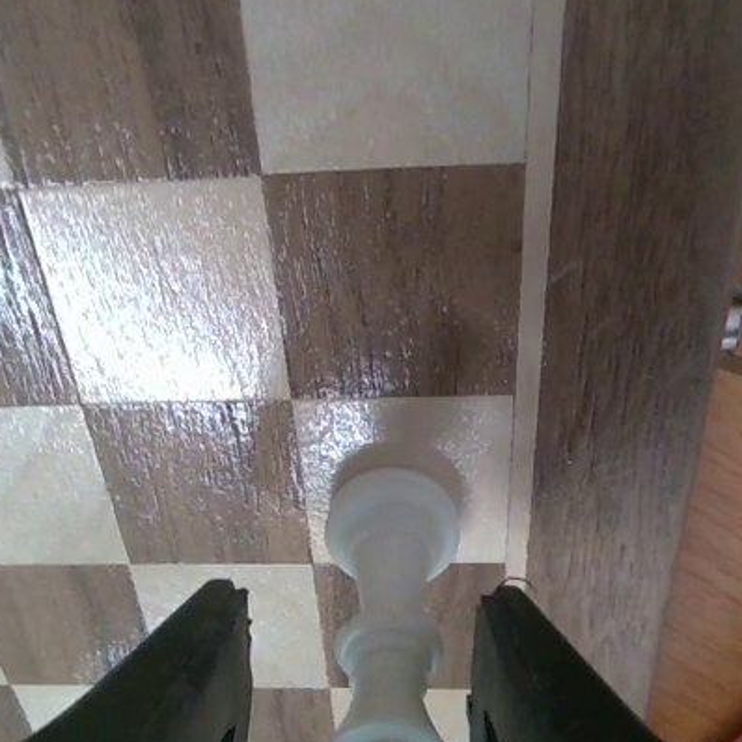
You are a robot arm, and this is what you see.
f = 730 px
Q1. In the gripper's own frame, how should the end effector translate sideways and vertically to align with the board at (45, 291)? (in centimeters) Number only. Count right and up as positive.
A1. [-4.1, 4.0]

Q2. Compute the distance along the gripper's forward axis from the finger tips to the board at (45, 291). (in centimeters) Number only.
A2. 1.5

